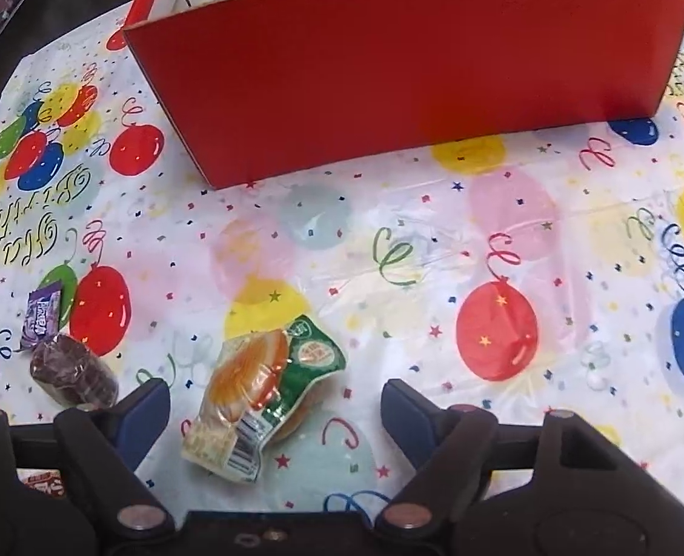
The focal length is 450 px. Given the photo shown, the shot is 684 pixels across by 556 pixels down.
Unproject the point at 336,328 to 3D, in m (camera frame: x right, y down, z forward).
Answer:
(-0.002, 0.021, 0.186)

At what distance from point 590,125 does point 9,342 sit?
0.354 m

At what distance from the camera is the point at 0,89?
183.5cm

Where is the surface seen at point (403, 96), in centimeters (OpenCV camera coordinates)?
(3.0, -8.2, 19.3)

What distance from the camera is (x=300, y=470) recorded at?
16.1 cm

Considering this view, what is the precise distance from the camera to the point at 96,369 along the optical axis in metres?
0.168

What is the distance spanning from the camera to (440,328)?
18.1 cm

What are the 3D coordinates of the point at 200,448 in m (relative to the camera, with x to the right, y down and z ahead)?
(-0.048, 0.059, 0.143)

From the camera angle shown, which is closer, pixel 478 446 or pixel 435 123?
pixel 478 446

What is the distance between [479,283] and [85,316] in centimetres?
19.2

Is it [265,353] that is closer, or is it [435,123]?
[265,353]

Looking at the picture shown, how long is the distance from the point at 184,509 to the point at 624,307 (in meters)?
0.205

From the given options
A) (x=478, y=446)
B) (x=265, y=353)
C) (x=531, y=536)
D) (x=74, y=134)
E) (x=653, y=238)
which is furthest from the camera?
(x=74, y=134)

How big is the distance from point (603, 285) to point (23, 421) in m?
0.287

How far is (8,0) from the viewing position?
218.4cm

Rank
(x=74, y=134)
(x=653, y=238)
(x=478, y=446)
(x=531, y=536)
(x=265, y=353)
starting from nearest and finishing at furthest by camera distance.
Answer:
(x=531, y=536)
(x=478, y=446)
(x=265, y=353)
(x=653, y=238)
(x=74, y=134)

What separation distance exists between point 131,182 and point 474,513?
0.832 ft

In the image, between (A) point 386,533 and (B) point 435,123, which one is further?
(B) point 435,123

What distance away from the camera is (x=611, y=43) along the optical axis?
0.553 feet

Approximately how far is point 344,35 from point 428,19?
0.034 m

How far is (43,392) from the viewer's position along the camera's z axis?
18.6 cm

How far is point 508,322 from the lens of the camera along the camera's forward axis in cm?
17.8

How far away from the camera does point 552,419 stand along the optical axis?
87 millimetres
